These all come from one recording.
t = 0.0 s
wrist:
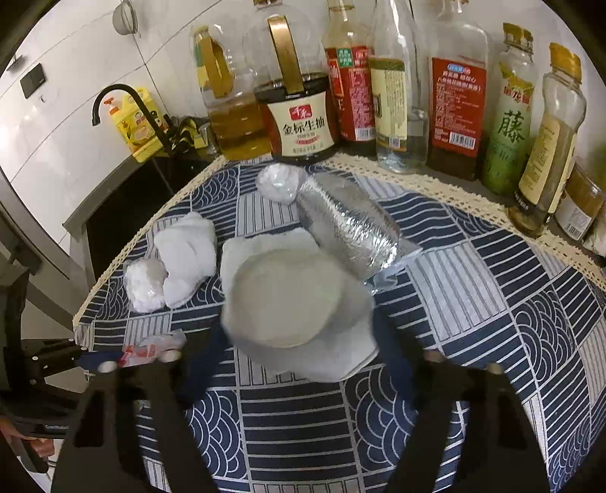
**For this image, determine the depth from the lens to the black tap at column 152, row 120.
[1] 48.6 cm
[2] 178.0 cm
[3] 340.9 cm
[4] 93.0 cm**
[1]

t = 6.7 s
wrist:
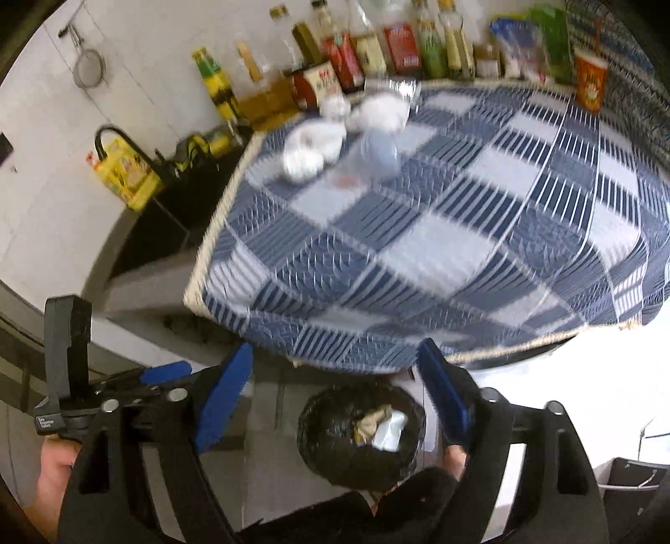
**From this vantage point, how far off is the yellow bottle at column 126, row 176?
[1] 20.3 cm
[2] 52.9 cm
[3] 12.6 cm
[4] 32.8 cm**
[2]

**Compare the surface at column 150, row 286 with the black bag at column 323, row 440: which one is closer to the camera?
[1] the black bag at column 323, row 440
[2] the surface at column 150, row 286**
[2]

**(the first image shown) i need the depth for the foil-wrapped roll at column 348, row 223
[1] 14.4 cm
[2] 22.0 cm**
[1]

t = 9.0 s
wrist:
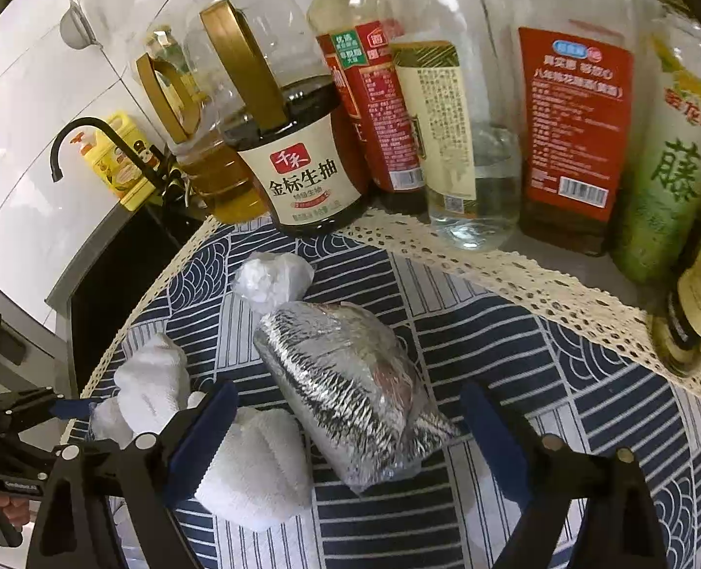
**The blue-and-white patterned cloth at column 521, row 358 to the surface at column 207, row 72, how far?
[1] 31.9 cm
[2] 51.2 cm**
[1]

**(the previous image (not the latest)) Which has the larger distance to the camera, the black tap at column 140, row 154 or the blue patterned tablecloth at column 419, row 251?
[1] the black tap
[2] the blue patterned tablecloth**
[1]

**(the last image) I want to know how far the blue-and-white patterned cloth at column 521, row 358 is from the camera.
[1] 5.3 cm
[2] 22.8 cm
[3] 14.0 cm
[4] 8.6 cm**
[3]

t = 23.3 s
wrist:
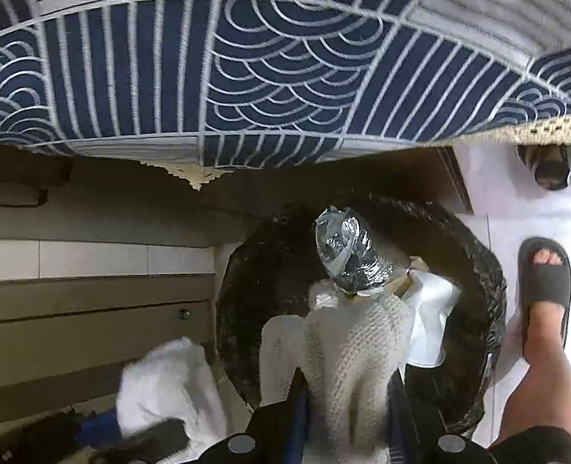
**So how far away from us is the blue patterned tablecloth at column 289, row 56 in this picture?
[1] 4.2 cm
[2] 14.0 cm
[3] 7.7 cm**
[2]

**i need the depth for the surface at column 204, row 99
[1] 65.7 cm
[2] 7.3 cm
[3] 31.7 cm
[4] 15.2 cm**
[4]

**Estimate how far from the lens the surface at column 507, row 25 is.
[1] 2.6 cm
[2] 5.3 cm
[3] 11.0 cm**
[3]

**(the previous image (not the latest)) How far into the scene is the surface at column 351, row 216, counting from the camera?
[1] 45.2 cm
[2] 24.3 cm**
[2]

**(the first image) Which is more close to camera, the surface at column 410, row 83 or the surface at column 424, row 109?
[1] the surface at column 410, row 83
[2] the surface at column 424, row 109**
[1]

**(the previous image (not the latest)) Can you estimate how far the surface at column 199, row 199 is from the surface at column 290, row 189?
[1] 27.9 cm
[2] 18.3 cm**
[1]

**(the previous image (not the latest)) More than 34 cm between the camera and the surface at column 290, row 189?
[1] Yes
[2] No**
[2]

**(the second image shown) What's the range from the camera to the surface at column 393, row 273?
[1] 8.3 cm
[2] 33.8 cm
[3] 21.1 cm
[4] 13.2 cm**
[3]

